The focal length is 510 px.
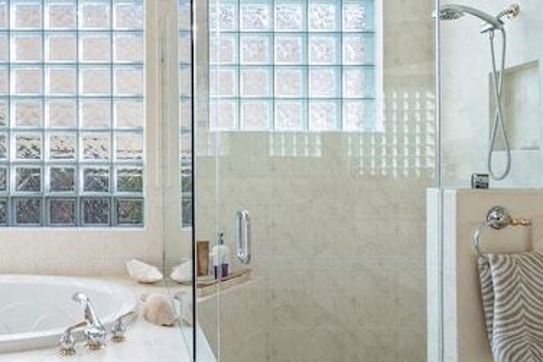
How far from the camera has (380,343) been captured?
6.35 feet

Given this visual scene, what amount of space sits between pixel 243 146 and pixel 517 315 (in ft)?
3.41

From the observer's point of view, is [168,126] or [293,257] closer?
[293,257]

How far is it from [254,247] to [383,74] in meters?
0.78

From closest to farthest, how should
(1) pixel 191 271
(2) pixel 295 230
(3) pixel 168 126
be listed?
(1) pixel 191 271 → (2) pixel 295 230 → (3) pixel 168 126

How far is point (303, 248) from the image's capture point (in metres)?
1.97

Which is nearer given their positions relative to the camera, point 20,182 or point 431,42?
point 431,42

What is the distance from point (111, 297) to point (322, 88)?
1.32m

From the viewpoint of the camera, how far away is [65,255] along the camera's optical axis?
2.75 m

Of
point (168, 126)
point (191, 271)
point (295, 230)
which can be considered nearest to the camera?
point (191, 271)

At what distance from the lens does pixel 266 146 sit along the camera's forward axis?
1.97m

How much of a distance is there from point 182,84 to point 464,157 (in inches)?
41.5

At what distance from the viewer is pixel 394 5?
1.91 meters

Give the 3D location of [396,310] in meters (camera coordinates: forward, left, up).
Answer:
(1.94, -0.44, -0.47)

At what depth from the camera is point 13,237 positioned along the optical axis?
2.70m

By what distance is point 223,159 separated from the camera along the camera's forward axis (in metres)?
1.81

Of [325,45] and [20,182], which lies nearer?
[325,45]

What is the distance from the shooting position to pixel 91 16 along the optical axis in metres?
2.87

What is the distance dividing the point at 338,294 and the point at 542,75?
1.06 metres

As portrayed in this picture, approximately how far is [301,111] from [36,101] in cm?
173

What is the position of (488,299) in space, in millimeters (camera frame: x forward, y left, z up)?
(1781, -696, -385)

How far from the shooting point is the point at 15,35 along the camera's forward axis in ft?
9.18

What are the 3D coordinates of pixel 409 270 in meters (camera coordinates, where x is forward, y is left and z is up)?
(1.94, -0.49, -0.32)
